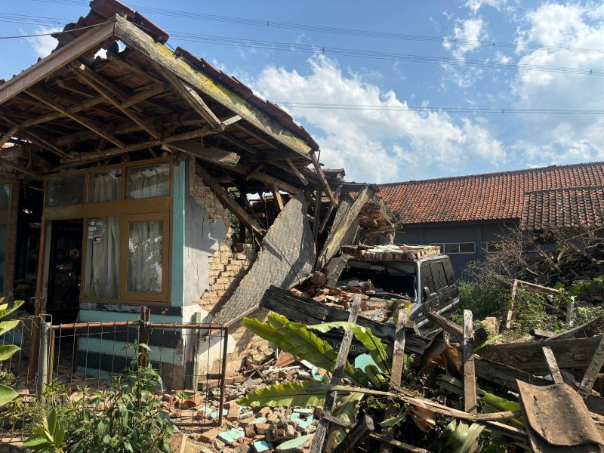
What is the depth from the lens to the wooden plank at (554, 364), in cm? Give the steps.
Edges: (546, 346), (558, 383)
True span across the view: about 30.0 cm
Apparent span = sqrt((558 - 546)^2 + (383 - 346)^2) = 39 px
Focal length: about 410 px
Distance from the camera = focal length * true span / apparent span = 410 * 30.0 / 39 = 315.4 cm
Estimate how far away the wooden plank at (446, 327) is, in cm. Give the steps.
Edges: (425, 313), (463, 336)
True span across the view: about 41.4 cm
Apparent span = sqrt((463 - 425)^2 + (336 - 313)^2) = 44 px
Distance from the camera = focal length * true span / apparent span = 410 * 41.4 / 44 = 385.8 cm
